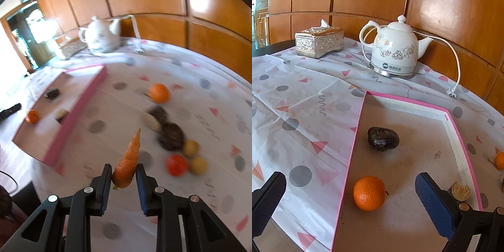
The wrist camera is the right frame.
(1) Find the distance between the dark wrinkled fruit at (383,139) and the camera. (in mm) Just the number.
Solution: 212
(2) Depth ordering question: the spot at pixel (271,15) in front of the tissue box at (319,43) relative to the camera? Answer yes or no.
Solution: no
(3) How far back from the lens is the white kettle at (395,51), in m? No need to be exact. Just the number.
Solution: 0.41
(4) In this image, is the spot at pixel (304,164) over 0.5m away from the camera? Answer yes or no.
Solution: no
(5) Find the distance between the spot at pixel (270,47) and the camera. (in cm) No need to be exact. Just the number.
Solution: 54
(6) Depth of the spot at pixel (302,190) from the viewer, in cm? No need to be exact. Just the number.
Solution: 16
